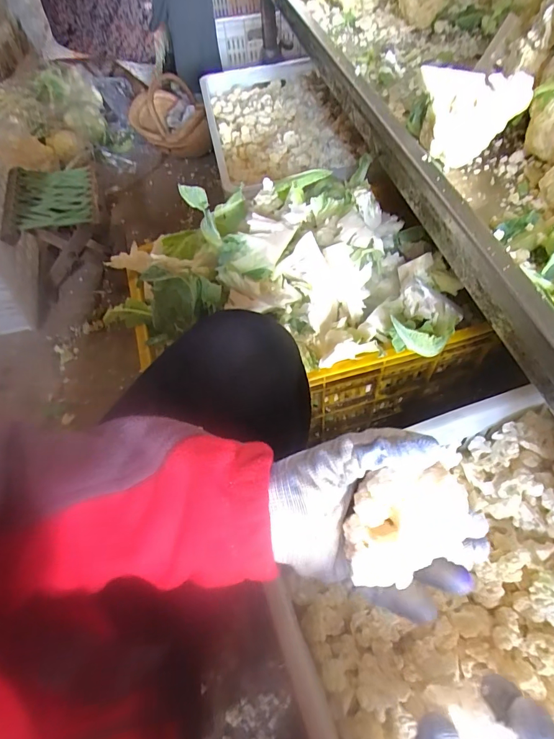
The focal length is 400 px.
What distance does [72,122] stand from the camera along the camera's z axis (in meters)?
1.352

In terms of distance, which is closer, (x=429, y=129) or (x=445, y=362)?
(x=429, y=129)

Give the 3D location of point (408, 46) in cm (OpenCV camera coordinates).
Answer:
(21.5, -52.8, 65.3)

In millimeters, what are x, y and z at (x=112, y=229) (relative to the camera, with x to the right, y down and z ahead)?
(-476, -406, 1157)

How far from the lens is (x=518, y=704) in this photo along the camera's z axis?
0.179m

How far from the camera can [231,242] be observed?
0.482m

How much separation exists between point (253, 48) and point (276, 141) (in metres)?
0.675

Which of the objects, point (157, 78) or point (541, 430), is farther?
point (157, 78)

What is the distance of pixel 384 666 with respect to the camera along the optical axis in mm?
402

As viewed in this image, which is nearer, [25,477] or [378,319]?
[25,477]

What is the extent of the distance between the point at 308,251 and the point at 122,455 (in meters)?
0.358

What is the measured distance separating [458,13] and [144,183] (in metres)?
0.915

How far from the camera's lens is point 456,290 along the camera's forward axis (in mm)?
497

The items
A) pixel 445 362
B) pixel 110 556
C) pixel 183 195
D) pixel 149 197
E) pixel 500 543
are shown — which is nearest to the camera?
pixel 110 556

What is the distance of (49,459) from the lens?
255 millimetres

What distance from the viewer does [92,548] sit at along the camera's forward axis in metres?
0.235

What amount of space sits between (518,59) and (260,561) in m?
0.608

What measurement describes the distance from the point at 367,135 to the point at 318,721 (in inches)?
27.13

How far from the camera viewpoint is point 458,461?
0.482 meters

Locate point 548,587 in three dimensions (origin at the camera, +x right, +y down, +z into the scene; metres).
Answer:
(0.270, 0.218, 0.398)

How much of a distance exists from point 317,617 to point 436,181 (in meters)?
0.465

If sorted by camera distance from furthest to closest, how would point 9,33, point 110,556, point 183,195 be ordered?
1. point 9,33
2. point 183,195
3. point 110,556

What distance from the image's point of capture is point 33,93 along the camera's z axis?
1282 millimetres
